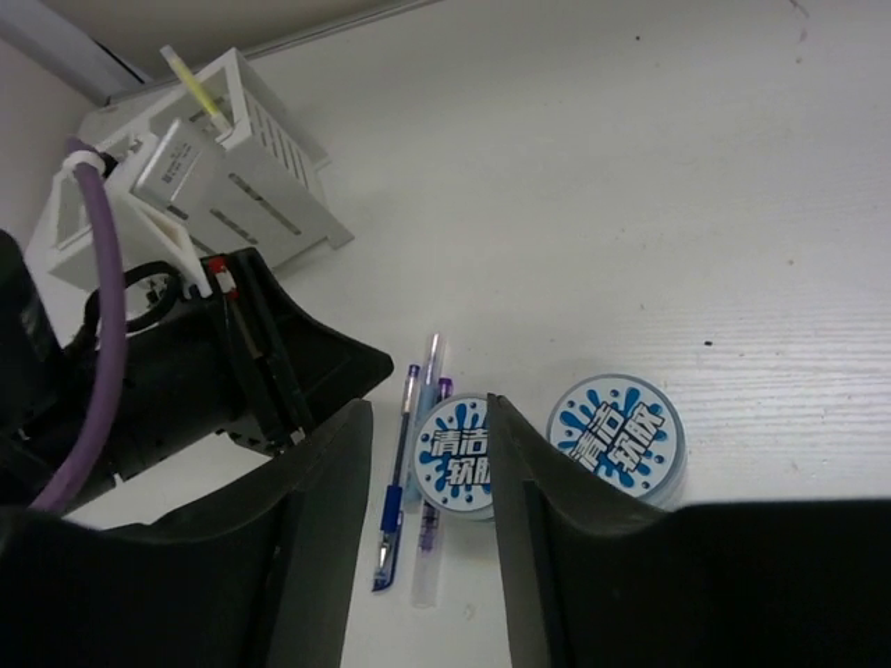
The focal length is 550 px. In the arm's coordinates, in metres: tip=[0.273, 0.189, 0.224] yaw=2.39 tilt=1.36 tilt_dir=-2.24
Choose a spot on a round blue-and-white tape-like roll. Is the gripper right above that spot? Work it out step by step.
Round blue-and-white tape-like roll: at (614, 423)
Spot straight below the gripper: (580, 516)
Error right in the image ≈ 0.033 m
Error up in the image ≈ 0.031 m
Image right, in the arm's axes = (cos(yaw), sin(yaw)) = (cos(2.39), sin(2.39)) = (-0.731, 0.683)
Image up, in the arm's axes = (-sin(yaw), cos(yaw)) = (-0.683, -0.731)
Move = error right × image right + error up × image up = 0.033 × (-0.731, 0.683) + 0.031 × (-0.683, -0.731) = (-0.045, 0.000) m
New position = tip + move = (0.273, 0.189) + (-0.045, 0.000) = (0.228, 0.189) m
Distance to move = √((-0.045)² + 0.000²) = 0.045 m
Lined up (within 0.02 m)? 0.045 ≥ 0.02, so no
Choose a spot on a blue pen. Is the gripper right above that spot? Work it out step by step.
Blue pen: at (391, 521)
Spot straight below the gripper: (580, 516)
Error right in the image ≈ -0.122 m
Error up in the image ≈ 0.006 m
Image right, in the arm's axes = (cos(yaw), sin(yaw)) = (cos(2.39), sin(2.39)) = (-0.731, 0.683)
Image up, in the arm's axes = (-sin(yaw), cos(yaw)) = (-0.683, -0.731)
Move = error right × image right + error up × image up = -0.122 × (-0.731, 0.683) + 0.006 × (-0.683, -0.731) = (0.085, -0.088) m
New position = tip + move = (0.273, 0.189) + (0.085, -0.088) = (0.358, 0.101) m
Distance to move = √(0.085² + (-0.088)²) = 0.122 m
Lined up (within 0.02 m)? 0.122 ≥ 0.02, so no
